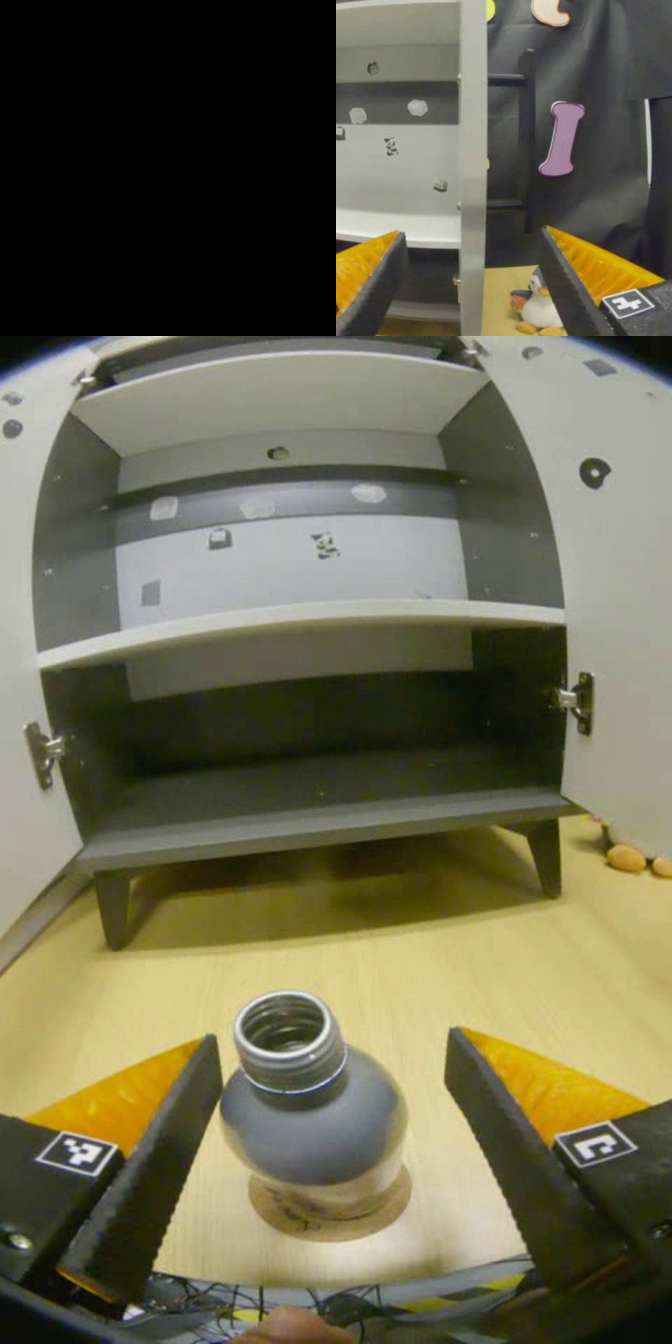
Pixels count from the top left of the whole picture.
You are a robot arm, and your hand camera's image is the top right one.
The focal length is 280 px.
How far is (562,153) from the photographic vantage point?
952mm

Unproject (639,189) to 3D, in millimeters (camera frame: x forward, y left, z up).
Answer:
(1009, -540, -113)

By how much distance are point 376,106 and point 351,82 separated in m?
0.094

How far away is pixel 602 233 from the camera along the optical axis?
3.410ft

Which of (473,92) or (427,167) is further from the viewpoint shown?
(427,167)

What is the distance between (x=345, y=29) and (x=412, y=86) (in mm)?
208

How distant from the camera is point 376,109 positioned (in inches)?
21.67

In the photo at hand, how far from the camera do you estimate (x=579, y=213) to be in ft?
3.333

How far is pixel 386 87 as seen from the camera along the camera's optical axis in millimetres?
542

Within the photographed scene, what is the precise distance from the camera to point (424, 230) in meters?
0.538

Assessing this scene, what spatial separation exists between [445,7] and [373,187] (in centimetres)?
46.4

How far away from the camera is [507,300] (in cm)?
77.6

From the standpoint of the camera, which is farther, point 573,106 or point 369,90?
point 573,106

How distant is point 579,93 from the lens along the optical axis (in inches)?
35.72

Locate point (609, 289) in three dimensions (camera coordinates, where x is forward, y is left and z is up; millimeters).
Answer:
(96, -44, -57)

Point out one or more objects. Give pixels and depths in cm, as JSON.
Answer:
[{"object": "small penguin toy", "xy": [535, 309], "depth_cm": 60.4}]

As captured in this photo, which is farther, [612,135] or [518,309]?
[612,135]

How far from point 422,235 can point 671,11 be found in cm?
98.7
